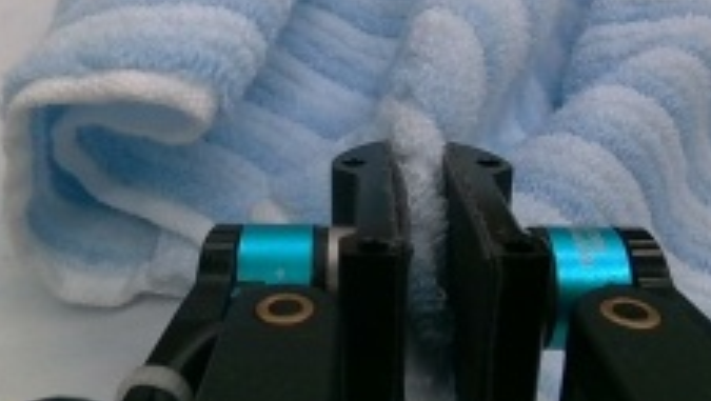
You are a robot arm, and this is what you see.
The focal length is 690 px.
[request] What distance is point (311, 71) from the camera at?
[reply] ~17.2 centimeters
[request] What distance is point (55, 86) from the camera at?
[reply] ~10.4 centimeters
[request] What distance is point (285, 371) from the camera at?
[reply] ~6.3 centimeters
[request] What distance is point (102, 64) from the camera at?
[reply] ~10.9 centimeters
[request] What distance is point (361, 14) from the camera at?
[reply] ~18.0 centimeters
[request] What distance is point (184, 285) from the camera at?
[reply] ~14.2 centimeters
